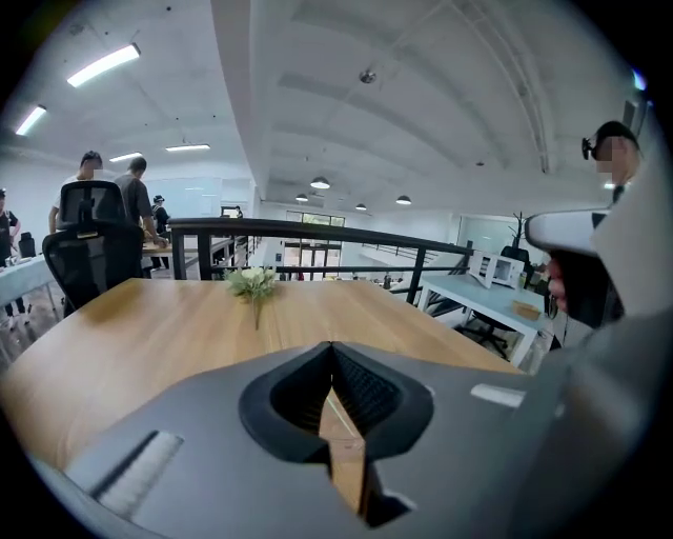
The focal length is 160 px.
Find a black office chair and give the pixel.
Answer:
(94, 237)

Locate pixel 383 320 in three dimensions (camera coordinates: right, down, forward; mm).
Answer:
(150, 167, 467)

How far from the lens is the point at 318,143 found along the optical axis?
4.079 meters

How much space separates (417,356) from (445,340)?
133 millimetres

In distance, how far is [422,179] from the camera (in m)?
5.699

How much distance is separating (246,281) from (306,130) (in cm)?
476.7

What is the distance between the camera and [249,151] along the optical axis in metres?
2.140

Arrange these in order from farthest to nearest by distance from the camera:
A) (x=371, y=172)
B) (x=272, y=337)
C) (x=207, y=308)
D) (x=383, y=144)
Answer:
(x=371, y=172)
(x=383, y=144)
(x=207, y=308)
(x=272, y=337)

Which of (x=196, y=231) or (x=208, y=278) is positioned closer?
(x=196, y=231)

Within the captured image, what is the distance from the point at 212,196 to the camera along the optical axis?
3867mm

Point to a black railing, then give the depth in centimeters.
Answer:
[315,228], 79.6 centimeters

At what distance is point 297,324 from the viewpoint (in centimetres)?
40.5

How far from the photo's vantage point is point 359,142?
3.935 metres

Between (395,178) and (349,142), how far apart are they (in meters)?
2.934

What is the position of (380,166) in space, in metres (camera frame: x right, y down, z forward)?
(1.684, -3.699, 5.216)

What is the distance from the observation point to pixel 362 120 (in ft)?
9.891

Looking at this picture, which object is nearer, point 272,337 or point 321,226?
point 272,337

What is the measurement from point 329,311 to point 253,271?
0.303 metres

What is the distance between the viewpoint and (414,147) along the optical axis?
3.772m
